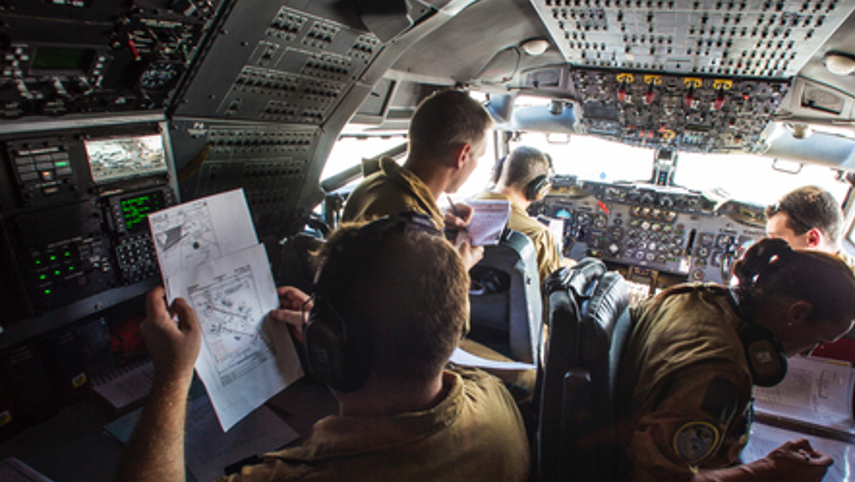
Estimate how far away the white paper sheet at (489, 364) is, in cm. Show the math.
Edge pixels: (453, 351), (535, 369)
Physical size ≈ 30.0 cm
Size in pixels = √((535 − 453)² + (369 − 351)²) = 84 px
Focal length ≈ 450 px
Depth = focal length × physical size / size in pixels = 450 × 30.0 / 84 = 160.7 cm
